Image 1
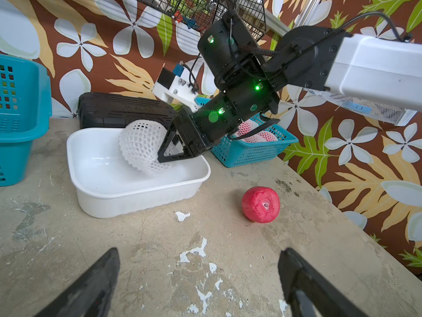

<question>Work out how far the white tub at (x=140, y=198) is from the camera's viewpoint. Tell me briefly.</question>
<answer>0.275 metres from the camera.</answer>
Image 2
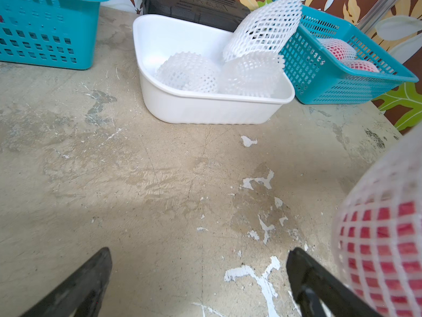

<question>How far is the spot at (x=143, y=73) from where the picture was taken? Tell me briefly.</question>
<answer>Close to 0.195 metres.</answer>
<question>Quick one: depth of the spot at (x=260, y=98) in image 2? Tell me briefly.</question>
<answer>Its depth is about 0.250 metres.</answer>
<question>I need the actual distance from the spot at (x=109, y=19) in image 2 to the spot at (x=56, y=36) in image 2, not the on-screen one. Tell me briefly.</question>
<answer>Roughly 0.180 metres in a straight line.</answer>
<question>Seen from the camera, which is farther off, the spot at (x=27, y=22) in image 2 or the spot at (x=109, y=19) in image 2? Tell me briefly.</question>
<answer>The spot at (x=109, y=19) in image 2 is the more distant one.</answer>
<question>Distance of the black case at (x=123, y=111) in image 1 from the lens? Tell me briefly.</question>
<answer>The depth is 0.409 metres.</answer>
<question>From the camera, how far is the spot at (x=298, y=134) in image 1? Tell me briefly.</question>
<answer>Somewhere near 0.771 metres.</answer>
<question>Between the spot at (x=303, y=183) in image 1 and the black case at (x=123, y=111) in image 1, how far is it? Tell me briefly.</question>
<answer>0.619 metres or so.</answer>
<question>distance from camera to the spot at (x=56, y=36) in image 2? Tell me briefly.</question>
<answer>0.194 metres, roughly.</answer>
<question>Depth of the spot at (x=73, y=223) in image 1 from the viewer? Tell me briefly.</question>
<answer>About 0.251 metres from the camera.</answer>
